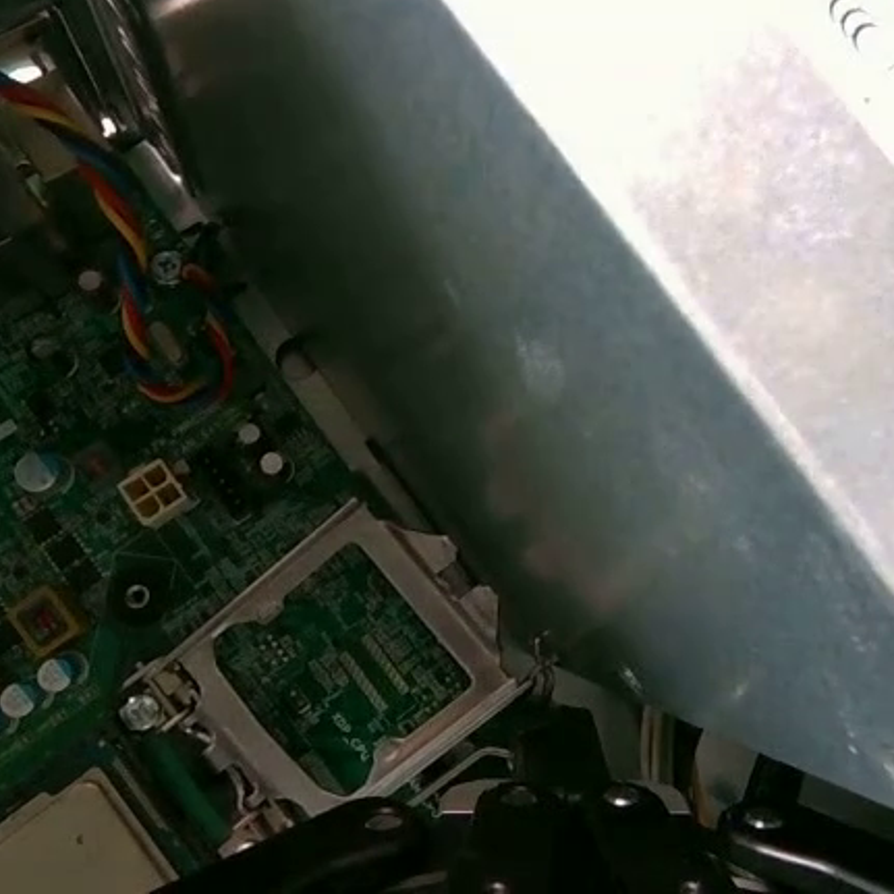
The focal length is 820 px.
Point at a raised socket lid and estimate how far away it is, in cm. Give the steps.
Pixel: (330, 656)
Edge pixels: (225, 766), (444, 591)
Size in pixels = √((444 - 225)² + (766 - 591)²) = 280 px
Actual size ≈ 5.5 cm
Distance = focal length · actual size / size in pixels = 820 · 5.5 / 280 = 16.1 cm
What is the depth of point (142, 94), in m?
0.156
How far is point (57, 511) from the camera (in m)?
0.166
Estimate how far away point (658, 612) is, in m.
0.088
